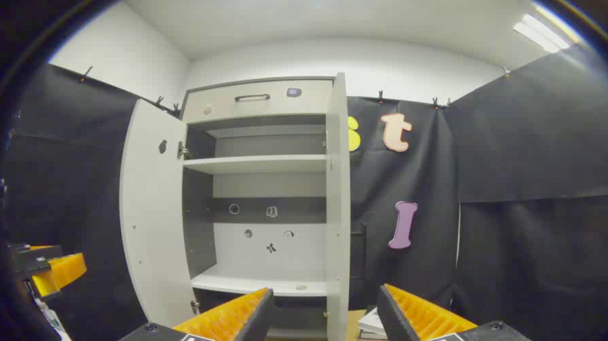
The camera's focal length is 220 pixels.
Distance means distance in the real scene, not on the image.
the spot at pixel 178,90 to the spot at pixel 427,322 dist	80 inches.
spatial distance the spot at pixel 427,176 to the spot at pixel 153,181	51 inches.
sensor-to-spot at pixel 303,92 distance	26 inches.
nearest pick (the spot at pixel 317,300, the spot at pixel 427,322)	The spot at pixel 427,322.
camera-nearest of the spot at pixel 178,90 and the spot at pixel 153,181	The spot at pixel 153,181.
farther object (the spot at pixel 318,335 | the spot at pixel 427,176)	The spot at pixel 427,176.
